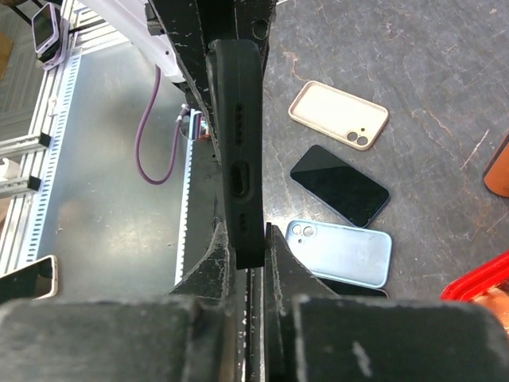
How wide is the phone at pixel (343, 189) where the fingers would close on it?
6.8 centimetres
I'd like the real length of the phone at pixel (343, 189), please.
14.5 centimetres
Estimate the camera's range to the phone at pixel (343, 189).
50.8 centimetres
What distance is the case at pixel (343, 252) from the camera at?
48.4 centimetres
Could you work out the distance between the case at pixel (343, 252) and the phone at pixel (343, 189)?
9.4 centimetres
